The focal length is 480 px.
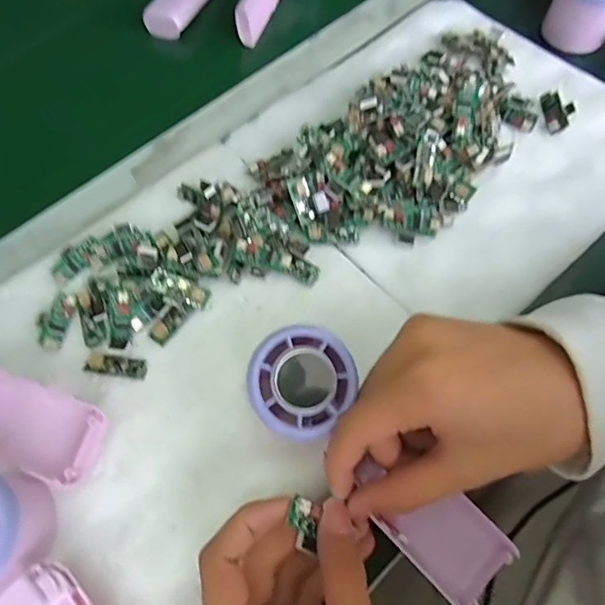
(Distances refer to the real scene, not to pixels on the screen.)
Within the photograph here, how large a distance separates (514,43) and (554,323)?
0.305 meters

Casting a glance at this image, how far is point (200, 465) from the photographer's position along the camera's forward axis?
28.1 cm

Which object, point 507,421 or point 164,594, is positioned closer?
point 507,421

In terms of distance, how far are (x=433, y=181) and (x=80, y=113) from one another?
68.4cm

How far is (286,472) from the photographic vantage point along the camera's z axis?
280 millimetres

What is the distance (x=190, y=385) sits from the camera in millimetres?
297

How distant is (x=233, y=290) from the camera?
1.073ft

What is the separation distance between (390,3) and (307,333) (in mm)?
394

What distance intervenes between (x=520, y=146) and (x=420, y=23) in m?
0.163

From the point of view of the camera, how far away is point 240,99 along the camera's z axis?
0.421m

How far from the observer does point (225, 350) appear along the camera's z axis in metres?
0.308

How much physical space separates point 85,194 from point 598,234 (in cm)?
38.4

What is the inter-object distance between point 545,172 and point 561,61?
12.0 cm

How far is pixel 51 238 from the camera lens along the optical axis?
14.12 inches

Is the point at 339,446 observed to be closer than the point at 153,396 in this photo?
Yes

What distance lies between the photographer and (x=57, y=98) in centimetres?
75.0

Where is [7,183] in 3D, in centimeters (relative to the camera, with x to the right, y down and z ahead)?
(-46.8, -18.8, 72.3)

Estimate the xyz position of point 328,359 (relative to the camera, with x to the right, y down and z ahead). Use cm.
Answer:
(1.3, 2.8, 24.9)

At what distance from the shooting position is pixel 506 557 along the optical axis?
0.871 feet

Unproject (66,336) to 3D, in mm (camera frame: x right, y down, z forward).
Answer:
(-154, 22, 309)

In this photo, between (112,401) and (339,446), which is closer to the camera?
(339,446)

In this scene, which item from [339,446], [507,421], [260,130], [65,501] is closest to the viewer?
[507,421]

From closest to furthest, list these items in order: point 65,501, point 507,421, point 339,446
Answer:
point 507,421, point 339,446, point 65,501
